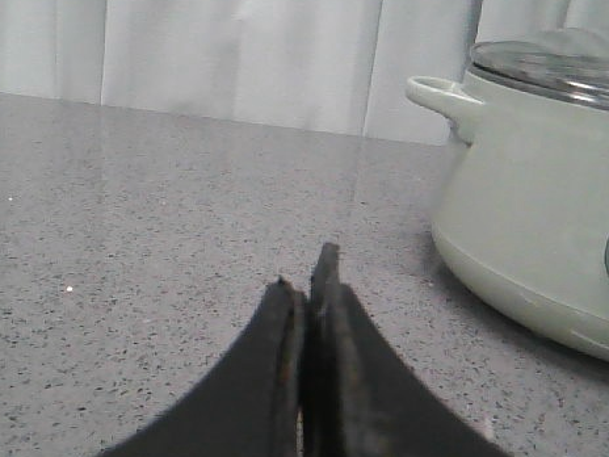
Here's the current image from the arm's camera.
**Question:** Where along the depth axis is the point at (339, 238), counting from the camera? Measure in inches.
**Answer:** 18.2 inches.

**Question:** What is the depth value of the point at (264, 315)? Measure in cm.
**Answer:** 11.1 centimeters.

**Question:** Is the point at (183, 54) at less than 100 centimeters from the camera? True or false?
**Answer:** True.

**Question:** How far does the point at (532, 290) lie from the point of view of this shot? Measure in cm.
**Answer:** 32.5 centimeters.

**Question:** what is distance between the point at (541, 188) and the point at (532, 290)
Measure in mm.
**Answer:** 52 millimeters.

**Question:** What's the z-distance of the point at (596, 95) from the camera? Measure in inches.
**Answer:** 11.5 inches.

